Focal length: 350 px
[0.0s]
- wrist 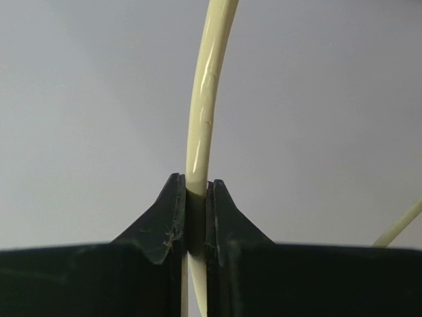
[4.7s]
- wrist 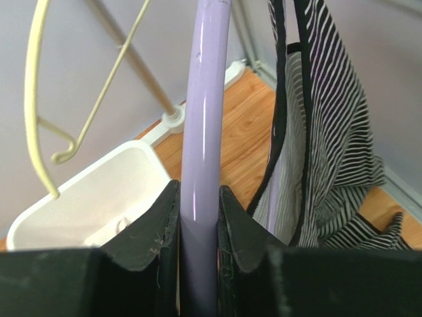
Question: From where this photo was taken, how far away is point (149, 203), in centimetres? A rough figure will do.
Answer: 68

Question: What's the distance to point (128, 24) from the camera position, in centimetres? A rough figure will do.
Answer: 61

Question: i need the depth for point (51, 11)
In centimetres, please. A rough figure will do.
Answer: 53

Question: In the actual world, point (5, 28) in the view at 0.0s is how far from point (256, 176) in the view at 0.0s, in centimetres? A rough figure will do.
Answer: 25

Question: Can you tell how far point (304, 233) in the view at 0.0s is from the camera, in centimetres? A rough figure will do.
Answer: 35

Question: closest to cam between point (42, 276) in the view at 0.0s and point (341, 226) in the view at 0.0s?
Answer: point (42, 276) in the view at 0.0s

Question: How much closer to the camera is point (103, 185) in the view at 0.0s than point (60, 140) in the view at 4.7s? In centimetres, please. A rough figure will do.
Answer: 38

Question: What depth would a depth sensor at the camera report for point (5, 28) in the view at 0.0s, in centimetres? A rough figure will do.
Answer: 28

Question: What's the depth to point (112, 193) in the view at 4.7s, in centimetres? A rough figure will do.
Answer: 64

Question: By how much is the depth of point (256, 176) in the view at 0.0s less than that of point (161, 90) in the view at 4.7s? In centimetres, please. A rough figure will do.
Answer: 34

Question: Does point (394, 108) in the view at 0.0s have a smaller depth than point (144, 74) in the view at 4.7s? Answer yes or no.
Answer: yes

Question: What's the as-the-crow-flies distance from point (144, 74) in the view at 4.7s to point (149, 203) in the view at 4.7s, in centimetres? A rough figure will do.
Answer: 24

